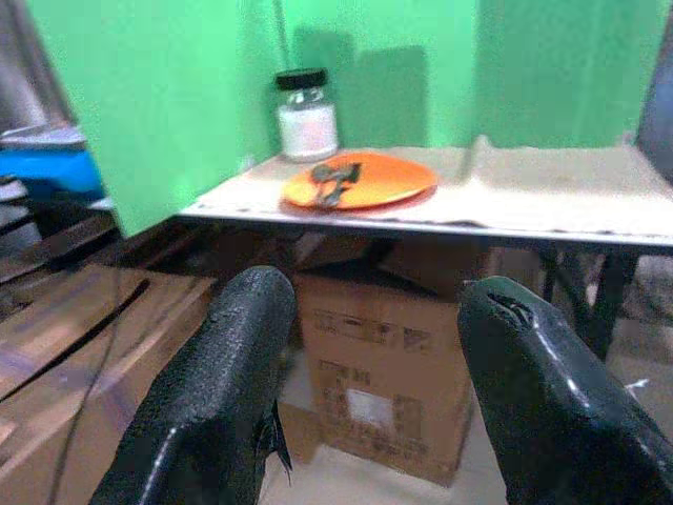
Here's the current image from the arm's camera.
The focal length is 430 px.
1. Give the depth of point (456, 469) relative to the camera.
34.7 inches
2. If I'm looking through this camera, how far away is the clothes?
I can't spot any clothes.
